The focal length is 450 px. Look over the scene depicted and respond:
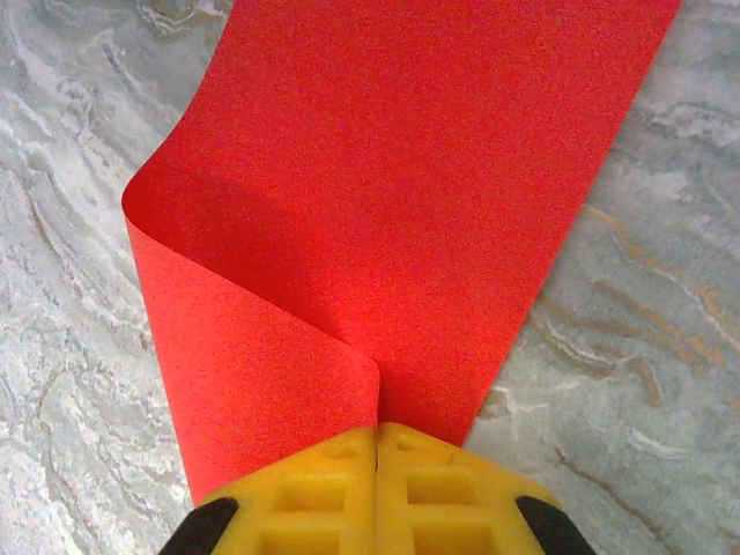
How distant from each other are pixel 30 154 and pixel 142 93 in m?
0.052

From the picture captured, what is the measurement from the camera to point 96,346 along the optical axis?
132 millimetres

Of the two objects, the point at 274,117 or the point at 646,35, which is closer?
the point at 646,35

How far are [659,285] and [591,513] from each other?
43 mm

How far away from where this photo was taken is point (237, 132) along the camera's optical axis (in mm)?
113

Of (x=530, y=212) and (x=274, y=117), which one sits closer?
(x=530, y=212)

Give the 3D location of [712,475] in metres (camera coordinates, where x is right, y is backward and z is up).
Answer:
(0.056, -0.074, -0.033)

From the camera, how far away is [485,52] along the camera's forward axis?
0.288 ft

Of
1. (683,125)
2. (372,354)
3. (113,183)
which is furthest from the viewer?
(113,183)

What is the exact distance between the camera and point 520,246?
3.38 inches

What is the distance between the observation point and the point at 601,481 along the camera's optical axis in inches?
3.16

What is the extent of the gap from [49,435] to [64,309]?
4.0cm

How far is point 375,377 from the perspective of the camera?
0.096 m

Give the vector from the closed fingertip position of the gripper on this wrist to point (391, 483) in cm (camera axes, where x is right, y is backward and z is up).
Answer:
(0.2, 2.6, 0.4)

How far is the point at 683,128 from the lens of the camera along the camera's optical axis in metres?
0.077

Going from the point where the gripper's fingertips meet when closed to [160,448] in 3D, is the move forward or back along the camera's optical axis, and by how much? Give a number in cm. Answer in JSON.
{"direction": "forward", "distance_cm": 2.8}

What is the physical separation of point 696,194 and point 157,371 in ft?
0.423

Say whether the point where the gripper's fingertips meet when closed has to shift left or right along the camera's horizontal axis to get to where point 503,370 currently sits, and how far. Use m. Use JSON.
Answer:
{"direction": "right", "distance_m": 0.024}

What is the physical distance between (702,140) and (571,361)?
0.044 meters

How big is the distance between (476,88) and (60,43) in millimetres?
136

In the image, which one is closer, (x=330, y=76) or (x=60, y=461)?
(x=330, y=76)

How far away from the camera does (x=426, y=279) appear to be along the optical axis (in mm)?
93

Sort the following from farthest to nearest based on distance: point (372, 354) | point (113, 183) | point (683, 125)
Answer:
point (113, 183) → point (372, 354) → point (683, 125)

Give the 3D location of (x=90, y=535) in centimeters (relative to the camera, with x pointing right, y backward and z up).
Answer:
(-8.3, -13.1, -7.6)

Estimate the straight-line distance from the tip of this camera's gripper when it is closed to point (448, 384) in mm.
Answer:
20

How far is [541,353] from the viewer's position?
8.5cm

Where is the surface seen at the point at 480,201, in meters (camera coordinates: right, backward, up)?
(0.021, -0.088, 0.015)
